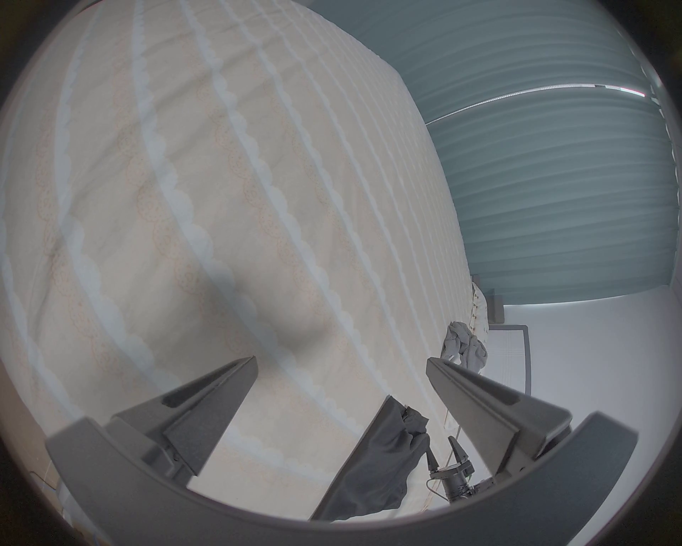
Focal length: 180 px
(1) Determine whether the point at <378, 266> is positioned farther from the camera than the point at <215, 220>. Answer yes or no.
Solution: Yes.
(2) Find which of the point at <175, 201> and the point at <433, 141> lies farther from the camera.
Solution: point at <433, 141>
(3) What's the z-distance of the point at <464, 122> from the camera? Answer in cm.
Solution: 86.7
